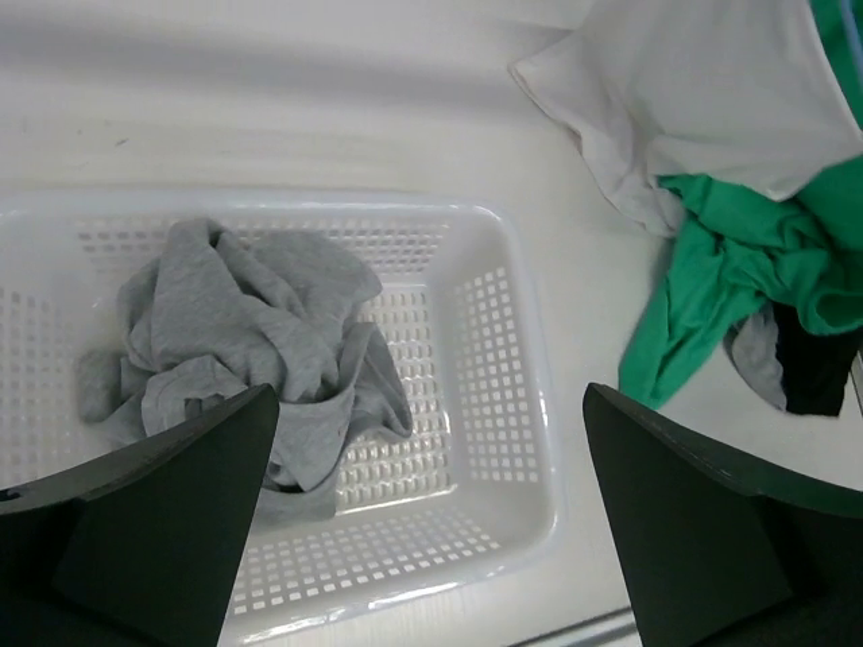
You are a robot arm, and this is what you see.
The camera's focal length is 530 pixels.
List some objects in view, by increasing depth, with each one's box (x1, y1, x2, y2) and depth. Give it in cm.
1. gray cloth: [77, 220, 411, 523]; 30.1 cm
2. white cloth: [512, 0, 863, 233]; 42.0 cm
3. white plastic basket: [0, 189, 564, 644]; 43.3 cm
4. green cloth: [619, 1, 863, 408]; 56.3 cm
5. gray cloth: [728, 303, 787, 411]; 59.6 cm
6. black cloth: [773, 303, 863, 417]; 60.2 cm

